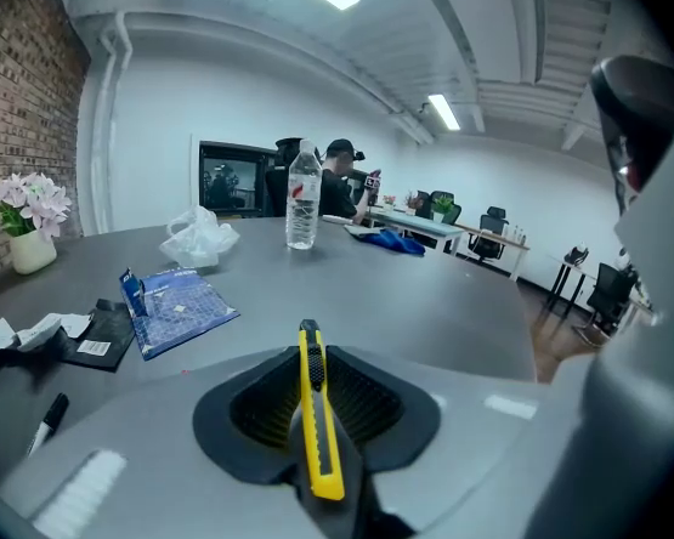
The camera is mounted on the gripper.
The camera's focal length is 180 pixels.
The surface at [442, 141] or the surface at [176, 351]: which one is nearer the camera?
=> The surface at [176, 351], I think.
So is the surface at [389, 101] further from the camera than 3.1ft, would you say? Return a boolean.
=> true
Q: distance between the surface at [389, 101] and the surface at [200, 301]? In feet, please.
=> It's about 11.6ft.
depth check: the surface at [431, 163] beyond the surface at [316, 384]? Return a boolean.
=> true
Let me know the depth of the surface at [200, 301]. In feet, please.
=> Depth: 0.5ft.
From the camera, how far is the surface at [475, 180]? In feet, please.
=> Approximately 9.9ft.
For the log: distance between the surface at [316, 384] and the surface at [442, 141]? In feet, please.
=> 15.2ft or so.
